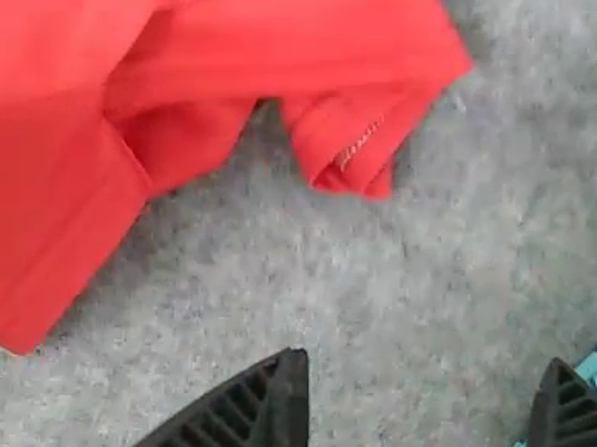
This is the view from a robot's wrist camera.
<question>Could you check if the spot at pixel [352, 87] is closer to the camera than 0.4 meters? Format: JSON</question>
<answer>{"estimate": true}</answer>
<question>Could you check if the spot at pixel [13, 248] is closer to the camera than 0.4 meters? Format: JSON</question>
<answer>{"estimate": true}</answer>
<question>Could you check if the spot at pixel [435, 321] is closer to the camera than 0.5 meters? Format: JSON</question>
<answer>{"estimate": true}</answer>
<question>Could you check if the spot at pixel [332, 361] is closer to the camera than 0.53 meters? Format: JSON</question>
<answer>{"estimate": true}</answer>
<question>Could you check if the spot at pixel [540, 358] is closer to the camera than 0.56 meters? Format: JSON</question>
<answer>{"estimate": true}</answer>
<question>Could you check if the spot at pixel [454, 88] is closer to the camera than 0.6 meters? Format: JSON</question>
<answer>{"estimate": true}</answer>
